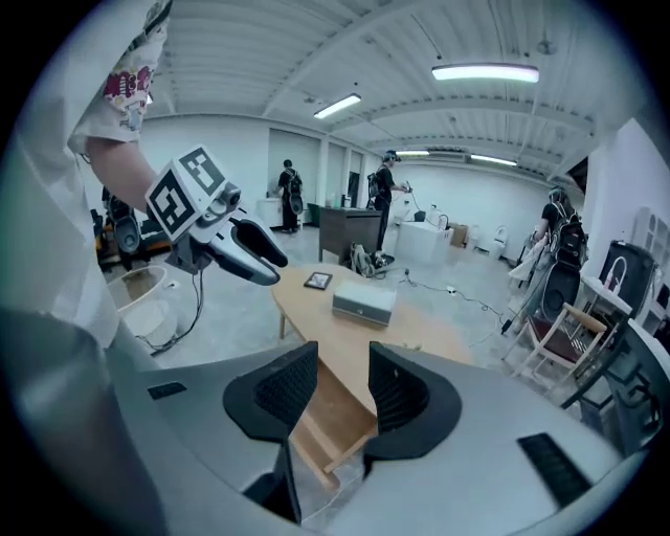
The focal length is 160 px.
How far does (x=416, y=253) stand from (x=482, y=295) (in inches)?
50.39

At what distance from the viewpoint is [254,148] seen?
2.90 m

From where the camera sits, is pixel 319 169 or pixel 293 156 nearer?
pixel 293 156

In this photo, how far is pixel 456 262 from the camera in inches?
110.74

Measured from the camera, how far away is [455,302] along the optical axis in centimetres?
153.5

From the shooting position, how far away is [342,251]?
1.91 metres

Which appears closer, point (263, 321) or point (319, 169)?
point (263, 321)

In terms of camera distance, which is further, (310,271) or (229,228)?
(310,271)

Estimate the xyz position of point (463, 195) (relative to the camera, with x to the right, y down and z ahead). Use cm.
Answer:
(373.8, -223.1, 394.5)

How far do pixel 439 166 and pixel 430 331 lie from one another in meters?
5.78

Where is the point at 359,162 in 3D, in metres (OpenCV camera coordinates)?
(0.598, -3.683, 4.964)

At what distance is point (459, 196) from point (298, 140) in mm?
5022

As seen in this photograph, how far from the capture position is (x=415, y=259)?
270.0 cm

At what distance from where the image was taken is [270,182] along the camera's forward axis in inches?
138.70

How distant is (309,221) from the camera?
14.840 ft

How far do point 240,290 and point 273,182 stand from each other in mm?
3309

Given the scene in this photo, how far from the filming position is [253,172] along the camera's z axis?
3.10 meters

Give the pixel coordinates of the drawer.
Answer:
(330,420)
